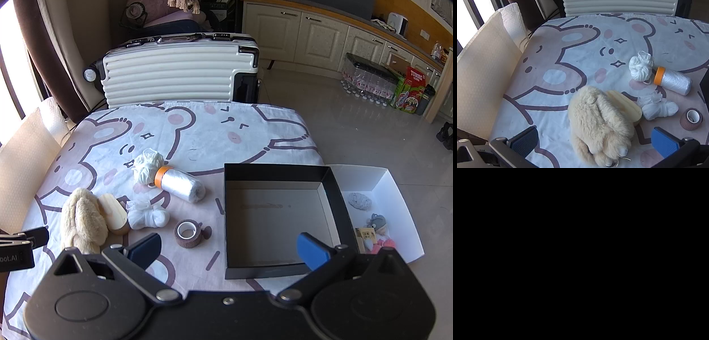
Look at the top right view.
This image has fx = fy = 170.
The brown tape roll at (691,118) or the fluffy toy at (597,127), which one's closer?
fluffy toy
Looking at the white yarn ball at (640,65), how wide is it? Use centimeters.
5.4
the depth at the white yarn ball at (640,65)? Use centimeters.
37.5
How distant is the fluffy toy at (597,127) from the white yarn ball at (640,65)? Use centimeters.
18.6
